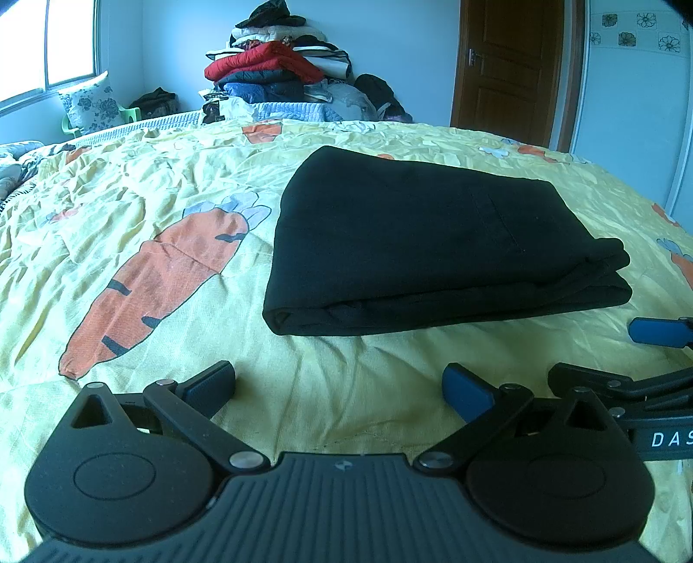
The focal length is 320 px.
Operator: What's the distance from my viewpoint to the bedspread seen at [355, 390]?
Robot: Around 14.0 cm.
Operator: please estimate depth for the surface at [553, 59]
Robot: Around 161.2 cm.
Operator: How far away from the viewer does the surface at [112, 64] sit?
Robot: Around 157.7 cm.
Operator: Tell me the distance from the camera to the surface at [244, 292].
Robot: Around 19.0 cm.
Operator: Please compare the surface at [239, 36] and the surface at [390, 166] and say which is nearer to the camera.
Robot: The surface at [390, 166].
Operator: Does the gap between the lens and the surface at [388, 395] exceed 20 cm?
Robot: No.
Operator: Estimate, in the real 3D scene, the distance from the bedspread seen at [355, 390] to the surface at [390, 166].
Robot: Around 21.1 cm.
